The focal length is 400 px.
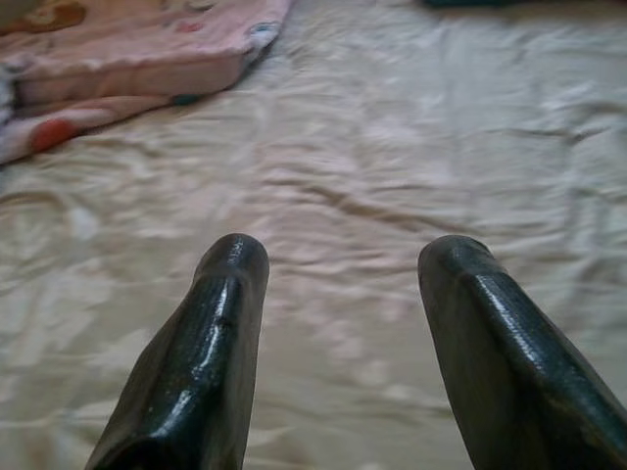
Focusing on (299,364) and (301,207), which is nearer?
(299,364)

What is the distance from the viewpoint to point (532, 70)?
683 millimetres

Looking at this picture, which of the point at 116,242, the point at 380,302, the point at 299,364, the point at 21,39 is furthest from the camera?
the point at 21,39

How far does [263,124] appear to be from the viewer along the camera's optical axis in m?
0.604

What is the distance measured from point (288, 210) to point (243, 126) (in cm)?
20.5

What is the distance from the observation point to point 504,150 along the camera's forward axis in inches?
20.89

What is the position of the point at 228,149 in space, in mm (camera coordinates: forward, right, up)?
(561, -117, 121)

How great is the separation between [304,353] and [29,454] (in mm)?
212

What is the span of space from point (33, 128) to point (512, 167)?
654 mm

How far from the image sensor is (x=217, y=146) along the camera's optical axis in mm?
567

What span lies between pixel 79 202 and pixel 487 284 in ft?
1.726

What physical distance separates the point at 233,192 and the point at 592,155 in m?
0.469

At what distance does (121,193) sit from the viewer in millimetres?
498

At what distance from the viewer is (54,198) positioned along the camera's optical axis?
0.493 metres

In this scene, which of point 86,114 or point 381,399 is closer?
point 381,399

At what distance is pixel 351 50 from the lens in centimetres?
78.0

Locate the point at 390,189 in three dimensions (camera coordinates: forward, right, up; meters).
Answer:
(0.487, 0.097, 0.056)

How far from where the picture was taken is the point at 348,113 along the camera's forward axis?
0.618 meters

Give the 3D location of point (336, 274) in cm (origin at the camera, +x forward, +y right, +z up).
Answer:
(39.7, 2.5, -4.0)

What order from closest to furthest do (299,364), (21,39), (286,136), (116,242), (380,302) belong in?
(299,364) → (380,302) → (116,242) → (286,136) → (21,39)

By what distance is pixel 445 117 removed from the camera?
23.38 inches

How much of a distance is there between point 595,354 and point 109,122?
0.672m
